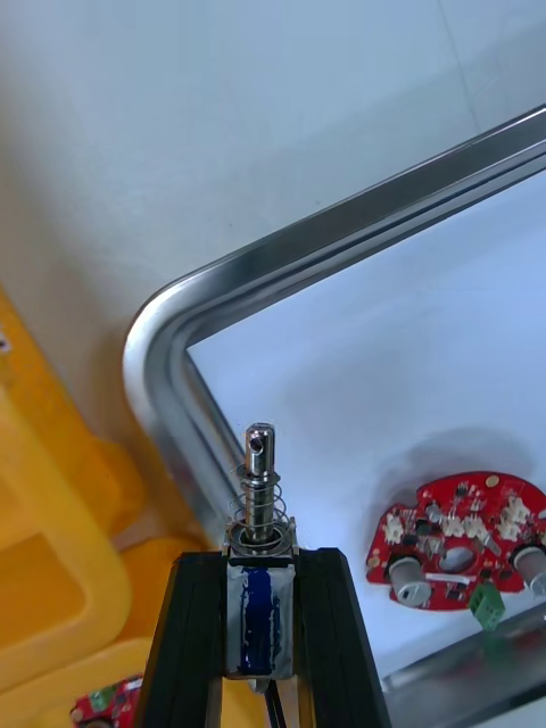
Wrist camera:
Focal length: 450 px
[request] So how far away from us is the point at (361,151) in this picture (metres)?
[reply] approx. 0.181 metres
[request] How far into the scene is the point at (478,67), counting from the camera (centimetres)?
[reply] approx. 17.7 centimetres
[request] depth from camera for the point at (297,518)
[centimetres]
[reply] approx. 21.6 centimetres
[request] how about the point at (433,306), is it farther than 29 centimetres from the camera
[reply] nope
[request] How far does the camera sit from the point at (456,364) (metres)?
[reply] approx. 0.204 metres
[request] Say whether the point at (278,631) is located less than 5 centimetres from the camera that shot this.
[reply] nope
